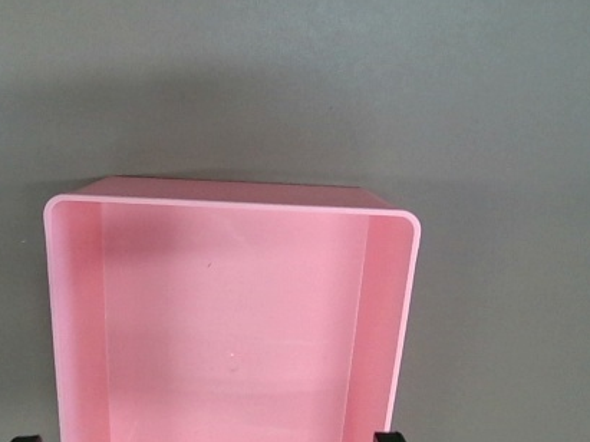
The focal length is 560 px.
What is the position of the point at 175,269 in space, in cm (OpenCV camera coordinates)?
(-10.1, 4.1, 46.0)

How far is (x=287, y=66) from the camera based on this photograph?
0.421 metres

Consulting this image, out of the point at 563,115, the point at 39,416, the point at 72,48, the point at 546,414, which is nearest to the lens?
the point at 72,48

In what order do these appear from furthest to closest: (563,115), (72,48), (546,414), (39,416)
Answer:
(546,414)
(39,416)
(563,115)
(72,48)

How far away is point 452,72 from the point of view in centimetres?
43.2

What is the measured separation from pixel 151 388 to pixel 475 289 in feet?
0.980

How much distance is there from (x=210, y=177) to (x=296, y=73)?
103 mm

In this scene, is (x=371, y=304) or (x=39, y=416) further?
(x=39, y=416)

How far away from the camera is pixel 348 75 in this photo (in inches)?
16.80

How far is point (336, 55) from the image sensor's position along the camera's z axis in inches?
16.61

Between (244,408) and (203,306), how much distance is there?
10.9 centimetres

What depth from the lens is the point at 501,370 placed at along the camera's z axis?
510 mm

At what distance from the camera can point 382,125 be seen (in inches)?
17.29

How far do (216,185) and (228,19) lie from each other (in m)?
0.122

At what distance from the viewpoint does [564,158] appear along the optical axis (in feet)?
1.504

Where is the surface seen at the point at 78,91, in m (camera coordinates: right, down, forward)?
(-0.166, -0.099, 0.414)

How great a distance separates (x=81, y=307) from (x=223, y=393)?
160mm

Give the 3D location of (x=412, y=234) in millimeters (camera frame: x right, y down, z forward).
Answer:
(74, 9, 361)

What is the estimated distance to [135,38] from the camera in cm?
40.7

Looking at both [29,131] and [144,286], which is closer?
[29,131]

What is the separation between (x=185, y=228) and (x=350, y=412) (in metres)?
0.218

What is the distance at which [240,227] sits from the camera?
45.3 cm

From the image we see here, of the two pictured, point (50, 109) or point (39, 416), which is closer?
point (50, 109)
